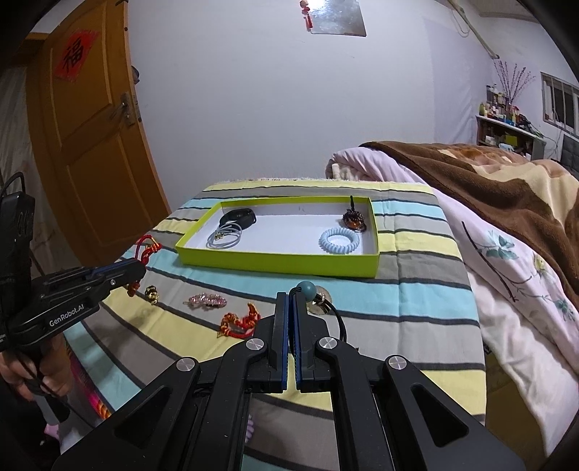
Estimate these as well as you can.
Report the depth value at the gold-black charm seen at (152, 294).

26.3 centimetres

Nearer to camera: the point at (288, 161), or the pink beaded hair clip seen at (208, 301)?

the pink beaded hair clip seen at (208, 301)

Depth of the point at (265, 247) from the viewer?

32.2 centimetres

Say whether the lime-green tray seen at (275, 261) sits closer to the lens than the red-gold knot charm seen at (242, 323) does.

nope

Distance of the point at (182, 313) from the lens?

24.0 centimetres

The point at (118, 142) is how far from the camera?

79.7 centimetres

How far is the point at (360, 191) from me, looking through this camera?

42.9 centimetres

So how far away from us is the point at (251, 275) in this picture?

27.8 centimetres

